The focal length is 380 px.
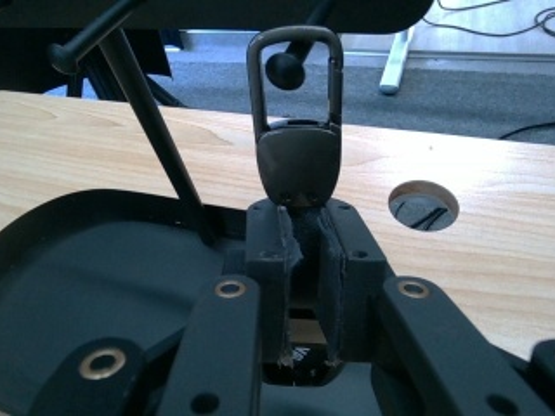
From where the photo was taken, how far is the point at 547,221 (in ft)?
0.86

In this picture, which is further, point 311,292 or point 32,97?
point 32,97

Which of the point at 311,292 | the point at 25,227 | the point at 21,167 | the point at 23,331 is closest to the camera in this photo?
the point at 311,292

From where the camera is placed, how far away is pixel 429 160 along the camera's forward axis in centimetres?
31.2

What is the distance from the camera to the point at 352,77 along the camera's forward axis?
5.074ft

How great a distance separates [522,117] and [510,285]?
4.269 feet

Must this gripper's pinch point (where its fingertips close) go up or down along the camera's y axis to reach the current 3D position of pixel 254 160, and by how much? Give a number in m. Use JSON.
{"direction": "up", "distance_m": 0.049}

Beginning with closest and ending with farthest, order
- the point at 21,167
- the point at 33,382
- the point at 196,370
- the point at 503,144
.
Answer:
the point at 196,370 < the point at 33,382 < the point at 503,144 < the point at 21,167

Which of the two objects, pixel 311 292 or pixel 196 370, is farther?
pixel 311 292

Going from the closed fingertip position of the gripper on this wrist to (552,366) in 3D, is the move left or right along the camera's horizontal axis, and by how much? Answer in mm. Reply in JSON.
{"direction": "right", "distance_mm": 33}

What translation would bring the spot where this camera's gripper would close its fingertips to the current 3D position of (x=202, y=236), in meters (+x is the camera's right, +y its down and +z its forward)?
(-0.060, 0.014, 0.160)

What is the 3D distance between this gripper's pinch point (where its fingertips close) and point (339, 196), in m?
0.19

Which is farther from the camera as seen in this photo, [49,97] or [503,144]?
[49,97]

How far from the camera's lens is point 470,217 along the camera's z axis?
27.2 cm

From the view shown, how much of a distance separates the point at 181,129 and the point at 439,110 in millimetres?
1216

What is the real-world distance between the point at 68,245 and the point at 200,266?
0.12 meters

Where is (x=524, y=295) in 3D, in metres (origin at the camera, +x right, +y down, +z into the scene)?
(0.150, 0.053, 0.231)

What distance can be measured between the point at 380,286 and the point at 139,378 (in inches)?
1.76

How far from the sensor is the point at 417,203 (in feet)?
0.99

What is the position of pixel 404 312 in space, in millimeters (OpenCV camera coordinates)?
(21, 17, 63)

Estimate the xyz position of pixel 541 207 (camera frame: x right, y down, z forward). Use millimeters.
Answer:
(187, -1, 271)

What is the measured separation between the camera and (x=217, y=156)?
34.6 cm

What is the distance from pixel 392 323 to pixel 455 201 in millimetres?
248

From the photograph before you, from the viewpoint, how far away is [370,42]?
170.0cm

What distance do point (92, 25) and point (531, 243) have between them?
0.908ft

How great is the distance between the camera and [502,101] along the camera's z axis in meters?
1.35

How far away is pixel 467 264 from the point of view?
249 millimetres
